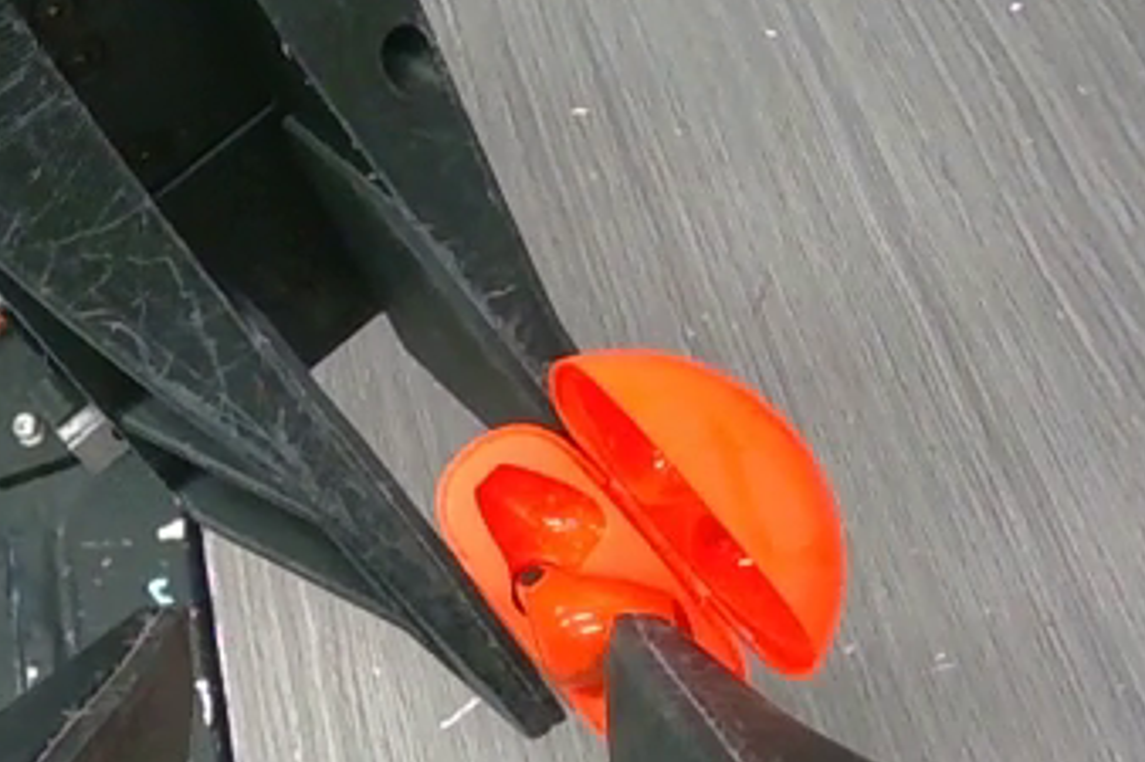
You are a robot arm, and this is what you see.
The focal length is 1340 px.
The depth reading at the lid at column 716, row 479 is 14.9 cm.
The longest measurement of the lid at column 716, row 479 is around 4.0 cm.
